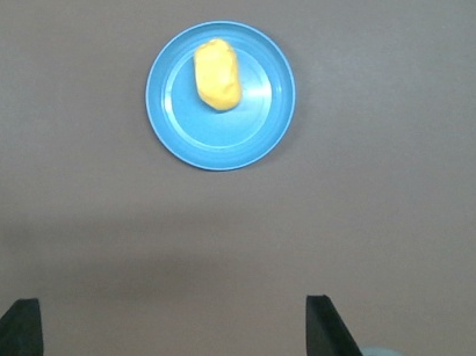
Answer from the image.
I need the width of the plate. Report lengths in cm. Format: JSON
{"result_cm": 19.8}
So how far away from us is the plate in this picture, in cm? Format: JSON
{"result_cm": 60.9}
